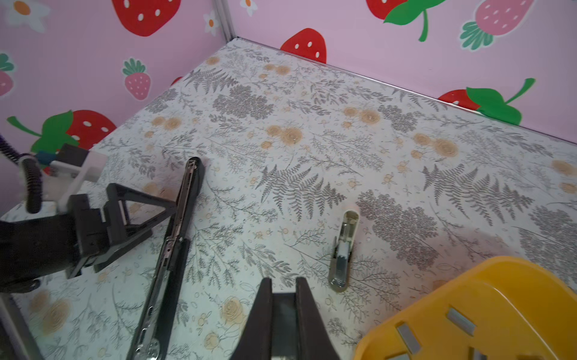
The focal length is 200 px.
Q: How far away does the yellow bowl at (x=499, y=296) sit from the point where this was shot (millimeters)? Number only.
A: 253
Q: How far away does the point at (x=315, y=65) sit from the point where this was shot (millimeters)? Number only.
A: 541
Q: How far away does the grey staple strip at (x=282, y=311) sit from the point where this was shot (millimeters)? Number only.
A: 80
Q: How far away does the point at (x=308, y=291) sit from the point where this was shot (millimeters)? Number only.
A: 83
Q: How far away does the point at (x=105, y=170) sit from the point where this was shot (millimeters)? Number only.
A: 417
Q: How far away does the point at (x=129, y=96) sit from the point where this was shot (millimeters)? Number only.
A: 531
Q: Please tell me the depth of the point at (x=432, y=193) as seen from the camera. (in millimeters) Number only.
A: 335
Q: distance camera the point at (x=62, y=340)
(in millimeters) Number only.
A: 273
